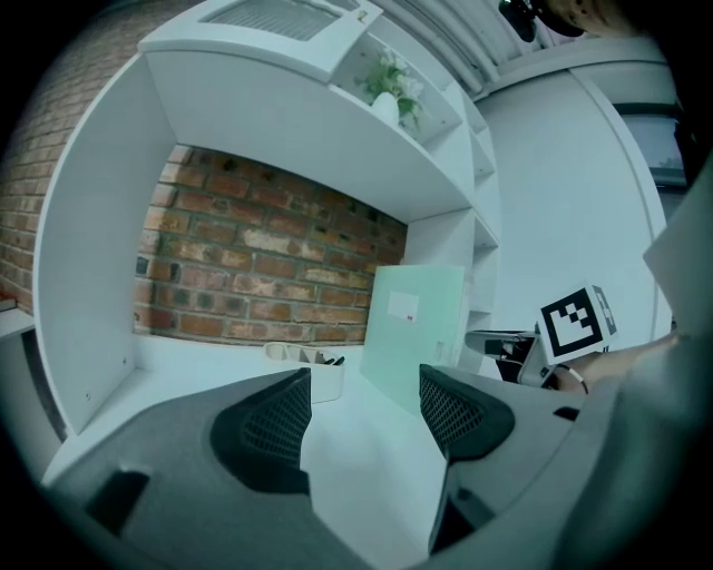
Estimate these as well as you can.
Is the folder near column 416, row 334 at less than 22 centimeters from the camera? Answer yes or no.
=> No.
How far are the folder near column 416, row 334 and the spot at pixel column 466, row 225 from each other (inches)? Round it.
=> 12
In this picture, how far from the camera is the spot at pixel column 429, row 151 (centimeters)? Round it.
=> 47
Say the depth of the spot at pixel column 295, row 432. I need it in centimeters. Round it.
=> 7
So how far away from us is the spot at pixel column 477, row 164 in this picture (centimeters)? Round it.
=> 51
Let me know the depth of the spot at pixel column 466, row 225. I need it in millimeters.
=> 377
